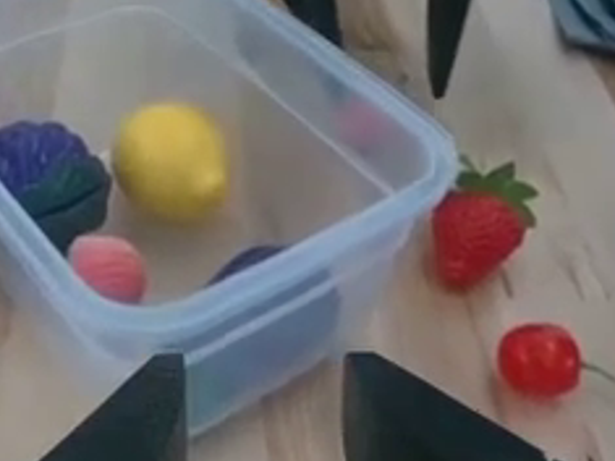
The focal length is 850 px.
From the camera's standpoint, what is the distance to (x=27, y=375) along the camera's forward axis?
27.0 cm

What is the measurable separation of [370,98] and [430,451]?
195 mm

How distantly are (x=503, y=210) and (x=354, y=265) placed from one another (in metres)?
0.10

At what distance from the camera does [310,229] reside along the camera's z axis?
30.9 cm

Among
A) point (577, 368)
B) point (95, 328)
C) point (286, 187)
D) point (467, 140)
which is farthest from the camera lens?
point (467, 140)

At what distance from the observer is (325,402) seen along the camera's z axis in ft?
0.91

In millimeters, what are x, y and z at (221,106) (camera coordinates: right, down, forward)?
(-34, -48, 327)

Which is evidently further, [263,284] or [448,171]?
[448,171]

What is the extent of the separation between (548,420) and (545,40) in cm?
23.6

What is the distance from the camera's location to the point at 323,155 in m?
0.29

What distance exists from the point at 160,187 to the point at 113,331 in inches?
4.66

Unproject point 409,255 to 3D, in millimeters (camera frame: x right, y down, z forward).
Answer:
(37, 10, 332)

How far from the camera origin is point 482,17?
467mm

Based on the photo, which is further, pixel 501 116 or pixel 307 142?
pixel 501 116

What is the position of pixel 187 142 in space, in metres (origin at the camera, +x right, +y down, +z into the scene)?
(-0.044, -0.031, 0.301)

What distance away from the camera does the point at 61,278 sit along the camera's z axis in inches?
7.69

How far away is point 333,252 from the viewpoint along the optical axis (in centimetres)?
21.3

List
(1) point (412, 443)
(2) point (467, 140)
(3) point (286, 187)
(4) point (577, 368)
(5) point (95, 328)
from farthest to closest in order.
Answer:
(2) point (467, 140) > (3) point (286, 187) > (4) point (577, 368) > (5) point (95, 328) > (1) point (412, 443)

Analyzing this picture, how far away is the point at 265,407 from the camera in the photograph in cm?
27.4

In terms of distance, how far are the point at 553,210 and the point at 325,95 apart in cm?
12.9

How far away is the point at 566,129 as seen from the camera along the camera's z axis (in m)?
0.40

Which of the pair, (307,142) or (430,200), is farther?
(307,142)

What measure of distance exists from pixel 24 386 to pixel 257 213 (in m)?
0.11
